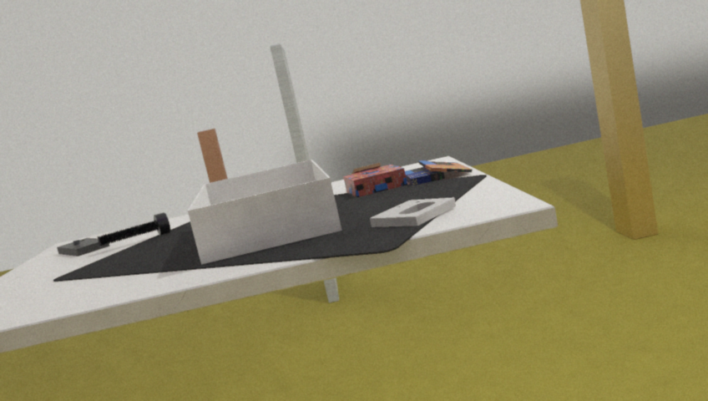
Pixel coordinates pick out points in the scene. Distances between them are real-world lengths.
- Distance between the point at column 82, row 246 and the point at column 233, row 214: 458 millimetres
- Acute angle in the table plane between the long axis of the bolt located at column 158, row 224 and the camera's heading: 65 degrees
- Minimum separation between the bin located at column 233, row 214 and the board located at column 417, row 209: 45 millimetres
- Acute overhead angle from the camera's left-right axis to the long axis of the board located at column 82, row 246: 48 degrees
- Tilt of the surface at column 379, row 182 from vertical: 0 degrees
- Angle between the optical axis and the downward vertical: 81 degrees
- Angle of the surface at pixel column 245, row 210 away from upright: 0 degrees
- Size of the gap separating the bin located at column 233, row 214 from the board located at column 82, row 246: 202 millimetres
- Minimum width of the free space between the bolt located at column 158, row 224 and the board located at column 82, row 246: 39 millimetres
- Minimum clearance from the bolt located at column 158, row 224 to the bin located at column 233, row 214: 79 millimetres
